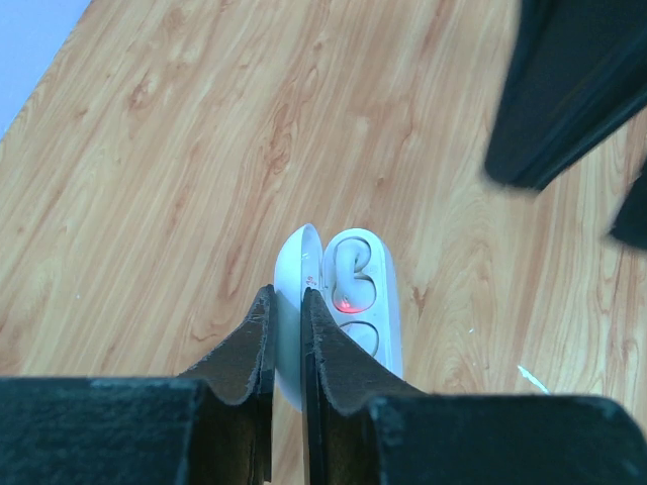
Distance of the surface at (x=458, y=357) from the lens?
332 mm.

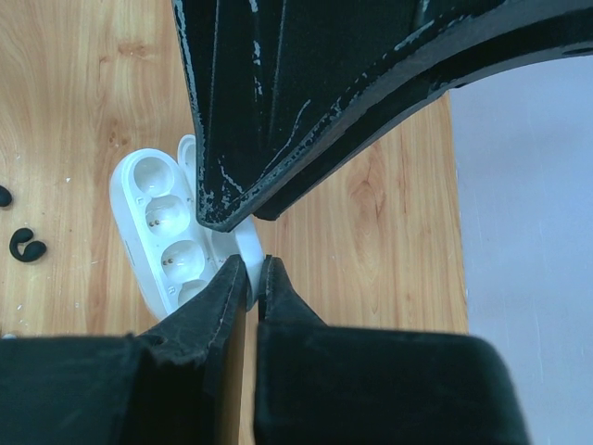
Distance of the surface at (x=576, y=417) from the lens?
414 mm.

